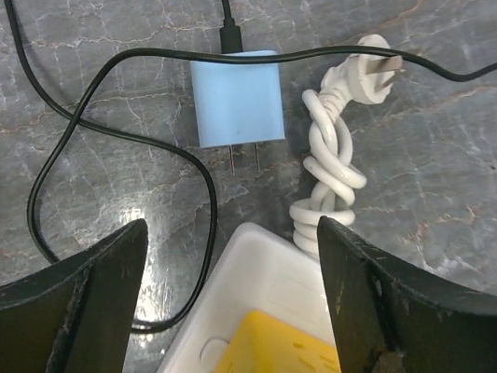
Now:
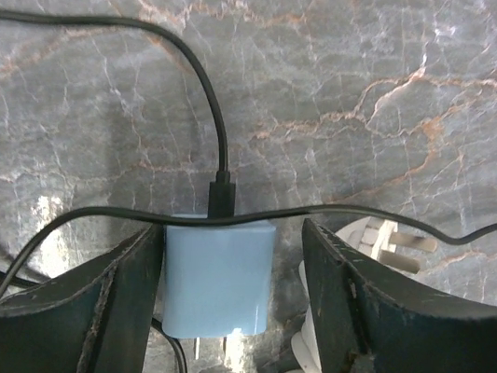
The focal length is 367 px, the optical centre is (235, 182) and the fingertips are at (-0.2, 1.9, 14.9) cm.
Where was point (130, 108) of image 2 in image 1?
out of view
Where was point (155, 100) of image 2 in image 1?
out of view
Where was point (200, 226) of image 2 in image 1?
[215, 61]
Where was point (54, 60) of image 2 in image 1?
out of view
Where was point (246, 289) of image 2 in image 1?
[260, 108]
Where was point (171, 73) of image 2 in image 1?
out of view
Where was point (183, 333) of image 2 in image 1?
[213, 141]
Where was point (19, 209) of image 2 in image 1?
[81, 68]
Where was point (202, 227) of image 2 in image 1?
[217, 62]
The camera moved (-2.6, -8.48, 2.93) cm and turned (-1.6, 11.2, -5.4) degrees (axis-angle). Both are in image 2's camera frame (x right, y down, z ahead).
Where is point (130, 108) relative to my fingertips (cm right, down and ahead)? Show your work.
In image 1: out of view, so can't triangulate
Estimated depth ≈ 14.7 cm
Right of the camera = (x - centre x) * depth / focal length = (130 - 235) * 14.7 / 367 = -4.2 cm
Down from the camera = (y - centre y) * depth / focal length = (108 - 182) * 14.7 / 367 = -3.0 cm
From the fingertips = (right, down, depth) - fingertips = (-4.2, -3.0, 14.7) - (-0.2, 1.9, 14.9) = (-4.0, -4.9, -0.2) cm
Between the fingers? no
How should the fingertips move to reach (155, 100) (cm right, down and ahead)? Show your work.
In image 1: out of view, so can't triangulate
Estimated depth ≈ 14.9 cm
Right of the camera = (x - centre x) * depth / focal length = (155 - 235) * 14.9 / 367 = -3.2 cm
Down from the camera = (y - centre y) * depth / focal length = (100 - 182) * 14.9 / 367 = -3.3 cm
From the fingertips = (right, down, depth) - fingertips = (-3.2, -3.3, 14.9) - (-0.2, 1.9, 14.9) = (-3.0, -5.2, 0.0) cm
Between the fingers? no
